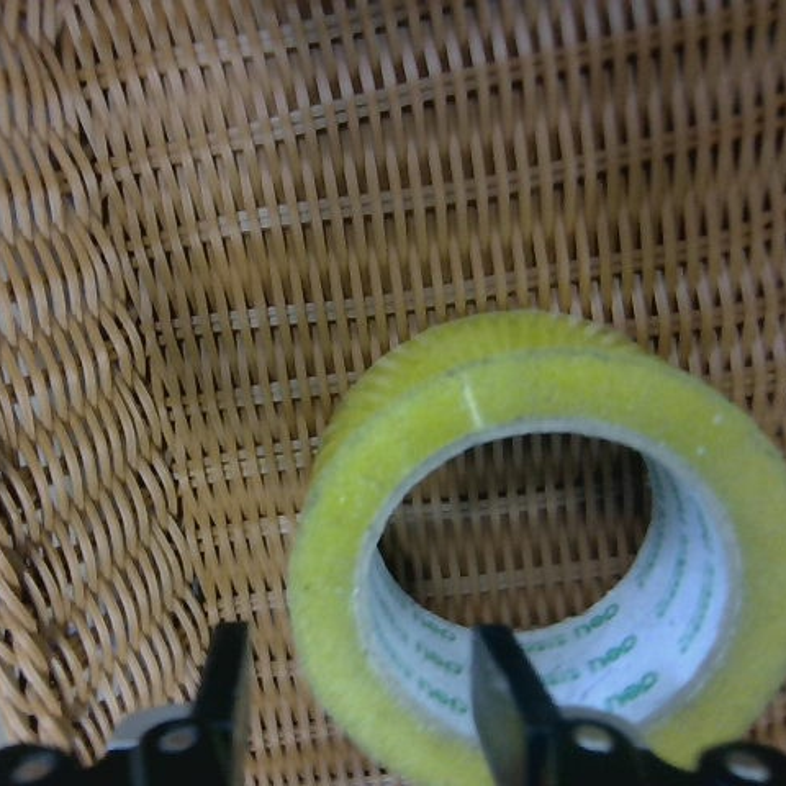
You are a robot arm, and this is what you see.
In gripper-forward terms, how far away is the tape from the tips in m? Digits only.
Answer: 0.022
which way to nudge the arm for the tape, left or right
Answer: right
